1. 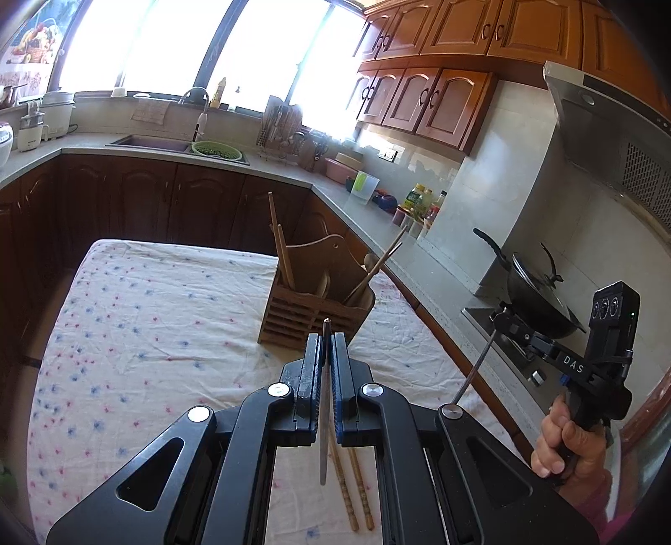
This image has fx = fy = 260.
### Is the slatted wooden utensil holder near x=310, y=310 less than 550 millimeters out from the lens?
yes

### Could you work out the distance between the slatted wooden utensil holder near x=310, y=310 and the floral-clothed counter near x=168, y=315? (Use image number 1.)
distance from the slatted wooden utensil holder near x=310, y=310 to the floral-clothed counter near x=168, y=315 is roughly 232 millimeters

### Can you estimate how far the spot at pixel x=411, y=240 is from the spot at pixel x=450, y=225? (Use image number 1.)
The spot at pixel x=450, y=225 and the spot at pixel x=411, y=240 sit about 198 millimeters from each other.

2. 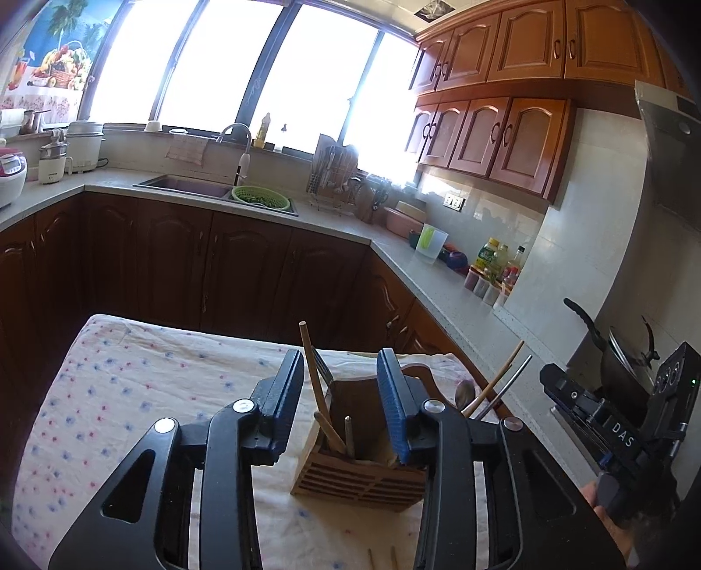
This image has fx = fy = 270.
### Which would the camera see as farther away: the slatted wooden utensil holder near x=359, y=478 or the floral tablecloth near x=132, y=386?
Between the slatted wooden utensil holder near x=359, y=478 and the floral tablecloth near x=132, y=386, the one lying at greater depth is the floral tablecloth.

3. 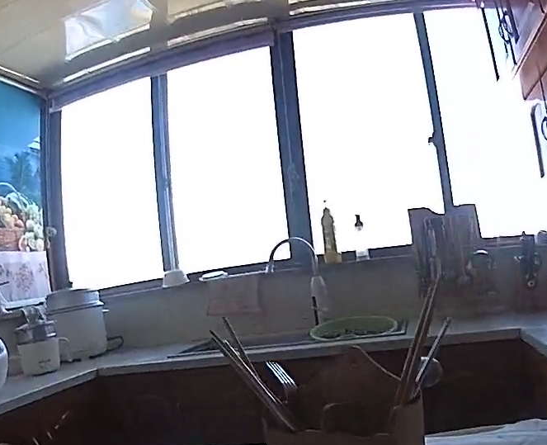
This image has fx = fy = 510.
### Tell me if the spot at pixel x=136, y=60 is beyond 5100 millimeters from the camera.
no

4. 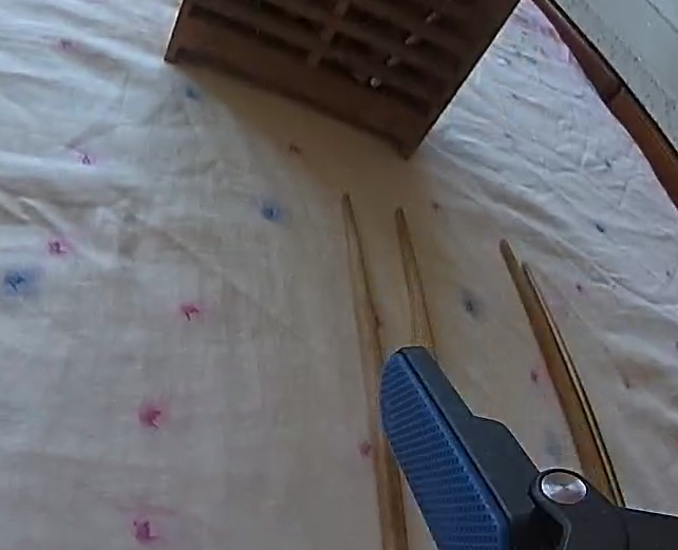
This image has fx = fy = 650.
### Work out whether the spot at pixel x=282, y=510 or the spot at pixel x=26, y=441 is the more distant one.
Out of the spot at pixel x=282, y=510 and the spot at pixel x=26, y=441, the one further from the camera is the spot at pixel x=282, y=510.

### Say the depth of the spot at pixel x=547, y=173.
The distance from the camera to the spot at pixel x=547, y=173 is 421 millimeters.

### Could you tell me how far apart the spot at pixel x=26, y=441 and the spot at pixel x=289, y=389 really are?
Measured in 3D, the distance from the spot at pixel x=26, y=441 to the spot at pixel x=289, y=389 is 90 millimeters.

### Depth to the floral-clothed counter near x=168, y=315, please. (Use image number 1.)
In camera coordinates, the floral-clothed counter near x=168, y=315 has a depth of 362 millimeters.

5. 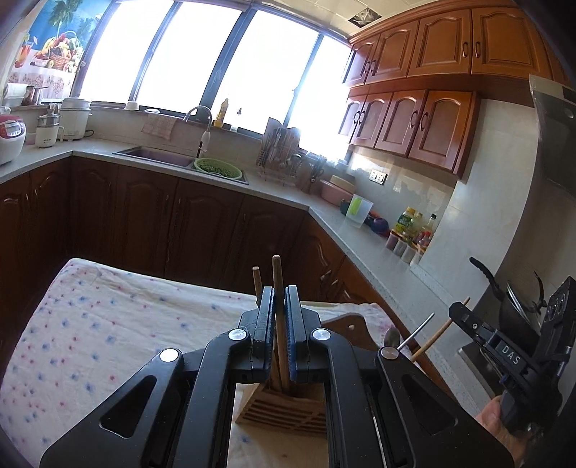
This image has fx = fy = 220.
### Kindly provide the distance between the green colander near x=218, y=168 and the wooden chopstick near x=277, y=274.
Straight-line distance, the green colander near x=218, y=168 to the wooden chopstick near x=277, y=274: 1252 millimeters.

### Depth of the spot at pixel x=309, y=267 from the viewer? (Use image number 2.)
The image puts the spot at pixel x=309, y=267 at a depth of 1243 millimeters.

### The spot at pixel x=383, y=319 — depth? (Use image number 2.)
Measured from the camera, the spot at pixel x=383, y=319 is 1028 millimeters away.

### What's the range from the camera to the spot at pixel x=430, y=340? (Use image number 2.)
As far as I can tell, the spot at pixel x=430, y=340 is 751 millimeters from the camera.

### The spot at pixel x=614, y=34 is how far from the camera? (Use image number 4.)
The spot at pixel x=614, y=34 has a depth from the camera of 583 millimeters.

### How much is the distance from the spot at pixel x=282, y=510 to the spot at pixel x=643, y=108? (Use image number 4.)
The 3D distance between the spot at pixel x=282, y=510 and the spot at pixel x=643, y=108 comes to 547 millimeters.

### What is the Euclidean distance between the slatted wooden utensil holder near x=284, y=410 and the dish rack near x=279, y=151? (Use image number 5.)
Going straight from the slatted wooden utensil holder near x=284, y=410 to the dish rack near x=279, y=151 covers 1429 millimeters.

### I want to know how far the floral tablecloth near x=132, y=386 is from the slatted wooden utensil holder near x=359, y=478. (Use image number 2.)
The segment joining the floral tablecloth near x=132, y=386 and the slatted wooden utensil holder near x=359, y=478 has a length of 313 millimeters.

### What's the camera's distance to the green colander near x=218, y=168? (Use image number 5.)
The distance between the lens and the green colander near x=218, y=168 is 1257 millimeters.

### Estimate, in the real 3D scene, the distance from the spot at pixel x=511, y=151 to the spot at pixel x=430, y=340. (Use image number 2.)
The direct distance between the spot at pixel x=511, y=151 and the spot at pixel x=430, y=340 works out to 814 millimeters.

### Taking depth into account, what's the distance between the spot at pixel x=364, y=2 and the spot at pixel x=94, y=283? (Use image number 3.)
As the crow flies, the spot at pixel x=364, y=2 to the spot at pixel x=94, y=283 is 1954 millimeters.

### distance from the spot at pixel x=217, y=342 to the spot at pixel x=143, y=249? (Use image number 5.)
The distance separating the spot at pixel x=217, y=342 and the spot at pixel x=143, y=249 is roughly 1307 millimeters.

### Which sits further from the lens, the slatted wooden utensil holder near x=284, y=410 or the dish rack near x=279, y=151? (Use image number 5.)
Depth comparison of the dish rack near x=279, y=151 and the slatted wooden utensil holder near x=284, y=410: the farther is the dish rack.

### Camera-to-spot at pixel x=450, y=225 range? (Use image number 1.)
The camera sees the spot at pixel x=450, y=225 at a depth of 958 millimeters.

